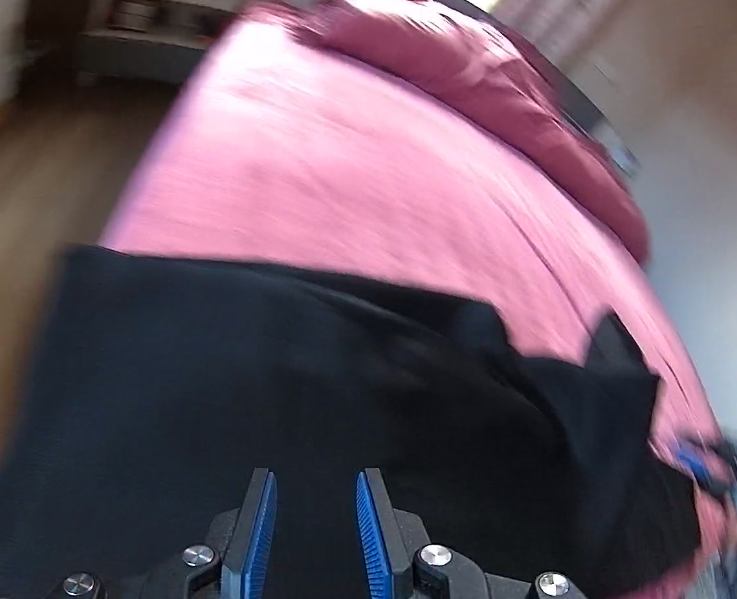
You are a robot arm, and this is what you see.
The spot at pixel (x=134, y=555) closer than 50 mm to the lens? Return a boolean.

False

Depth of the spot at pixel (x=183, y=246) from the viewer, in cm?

23.8 cm.

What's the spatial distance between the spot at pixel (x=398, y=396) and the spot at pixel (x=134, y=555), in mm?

151 mm.

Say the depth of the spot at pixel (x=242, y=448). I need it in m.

0.151 m.

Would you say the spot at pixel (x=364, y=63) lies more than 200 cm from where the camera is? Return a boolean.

False

